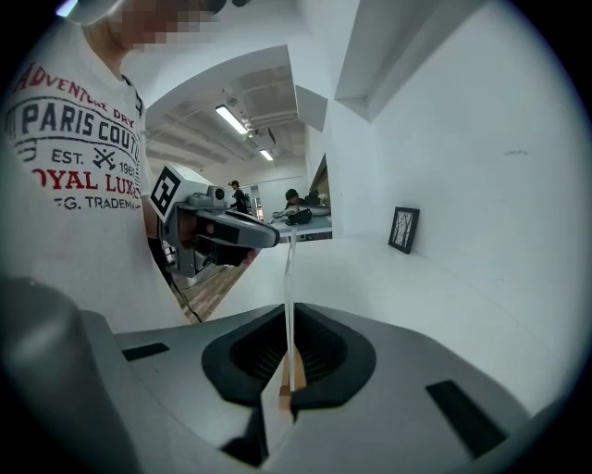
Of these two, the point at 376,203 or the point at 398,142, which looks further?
the point at 376,203

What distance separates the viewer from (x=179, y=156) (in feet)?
8.99

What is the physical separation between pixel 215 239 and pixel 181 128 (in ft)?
11.79

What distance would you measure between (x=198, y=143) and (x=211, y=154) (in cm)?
67.2

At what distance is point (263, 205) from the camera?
4.20 metres

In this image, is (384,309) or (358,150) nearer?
(384,309)

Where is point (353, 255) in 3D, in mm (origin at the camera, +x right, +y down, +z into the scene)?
(209, 72, 473)

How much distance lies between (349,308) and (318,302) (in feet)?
0.22

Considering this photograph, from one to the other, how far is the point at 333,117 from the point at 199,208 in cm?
74.6

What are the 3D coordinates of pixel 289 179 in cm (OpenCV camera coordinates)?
(-18.5, -174.6, 413.9)

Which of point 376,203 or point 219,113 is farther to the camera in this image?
point 219,113

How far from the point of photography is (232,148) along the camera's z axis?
333.2cm

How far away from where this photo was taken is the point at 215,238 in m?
0.16

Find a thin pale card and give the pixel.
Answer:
(286, 278)

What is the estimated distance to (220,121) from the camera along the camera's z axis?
7.572 ft

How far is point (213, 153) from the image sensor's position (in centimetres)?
334.9

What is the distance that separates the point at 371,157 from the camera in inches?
22.95

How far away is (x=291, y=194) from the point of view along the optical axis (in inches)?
83.06
